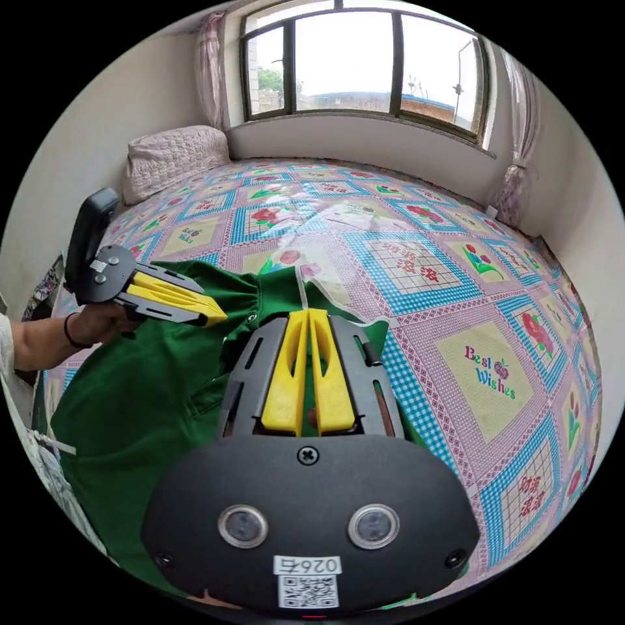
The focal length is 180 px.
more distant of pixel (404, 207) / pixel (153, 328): pixel (404, 207)
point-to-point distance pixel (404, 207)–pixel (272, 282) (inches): 24.2
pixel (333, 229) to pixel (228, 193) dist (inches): 24.7
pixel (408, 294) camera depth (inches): 12.3
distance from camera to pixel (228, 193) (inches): 27.4
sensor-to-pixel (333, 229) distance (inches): 17.5
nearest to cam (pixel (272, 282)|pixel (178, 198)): pixel (272, 282)
